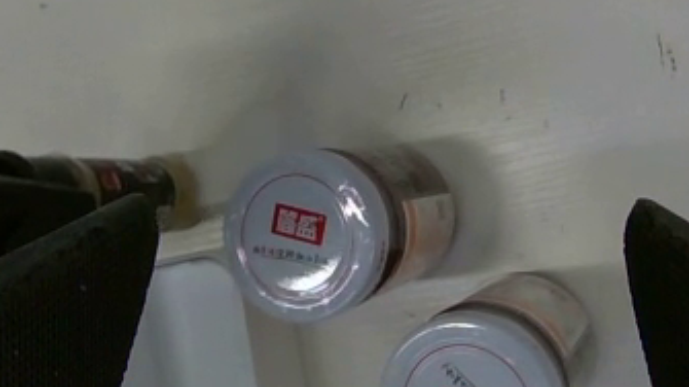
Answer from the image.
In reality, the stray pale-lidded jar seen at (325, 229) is 0.055 meters wide.
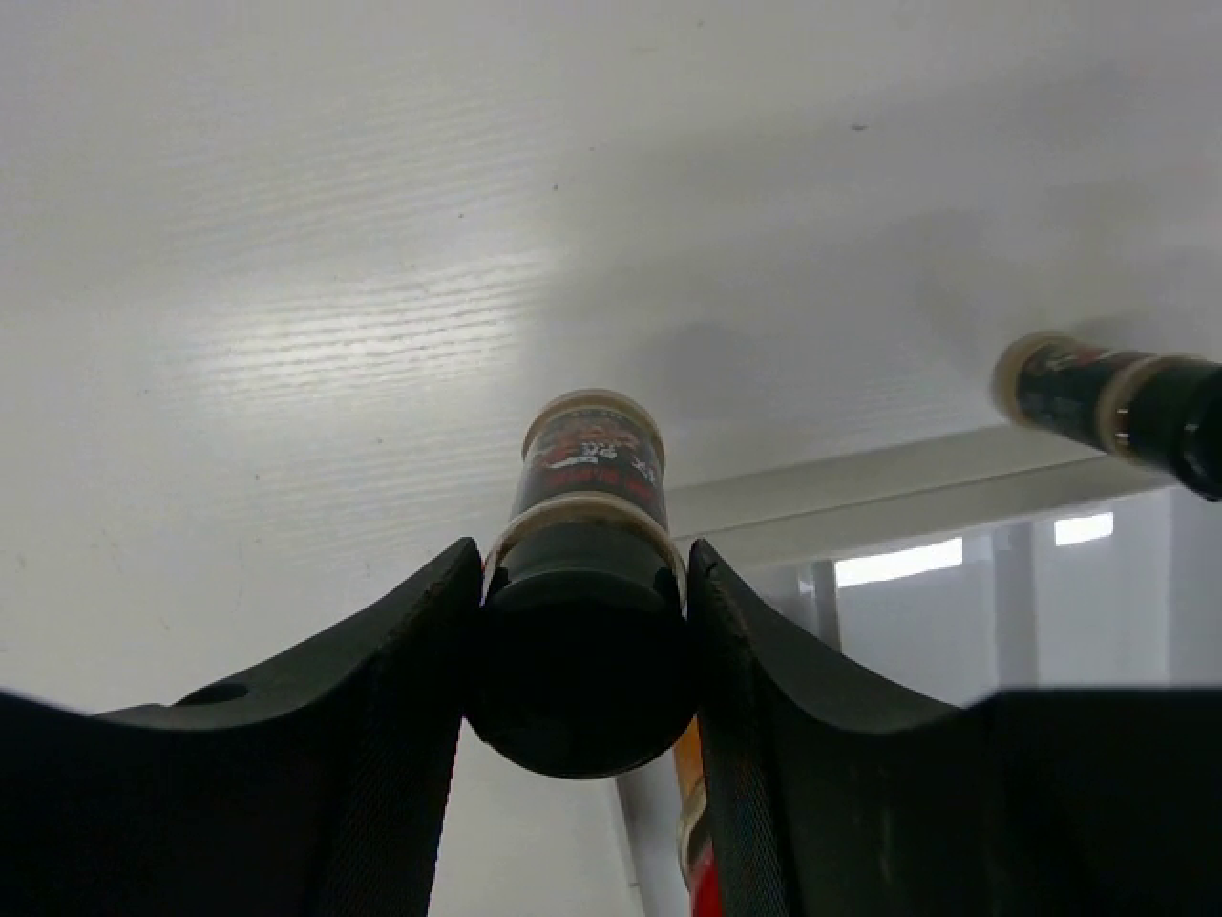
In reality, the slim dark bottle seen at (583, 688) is 0.034 meters wide.
